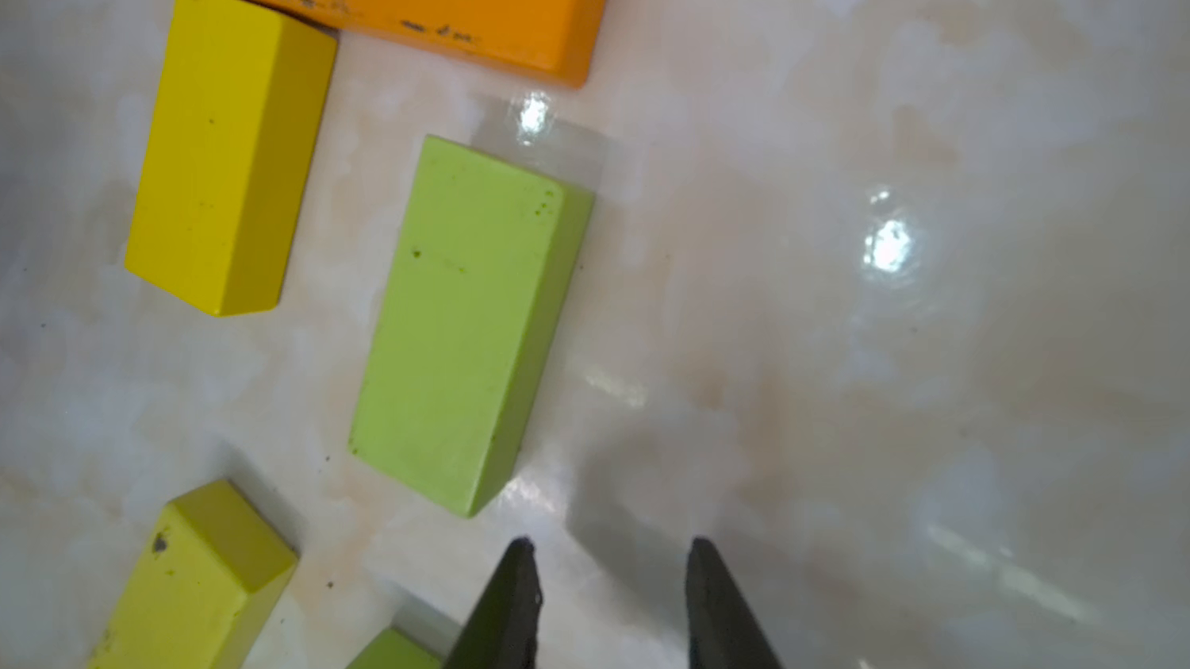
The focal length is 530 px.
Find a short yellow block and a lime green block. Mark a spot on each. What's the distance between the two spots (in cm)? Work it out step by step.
Short yellow block: pixel (247, 63), depth ~ 10.7 cm
Lime green block: pixel (490, 236), depth ~ 9.3 cm
Gap in the image plane ~ 6.1 cm
Depth gap = 10.7 - 9.3 = 1.4 cm
Distance = sqrt(gap in the image plane**2 + depth gap**2) = sqrt(6.1**2 + 1.4**2) = 6.3 cm
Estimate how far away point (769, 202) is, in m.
0.095
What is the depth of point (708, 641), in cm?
7.4
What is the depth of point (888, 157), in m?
0.090
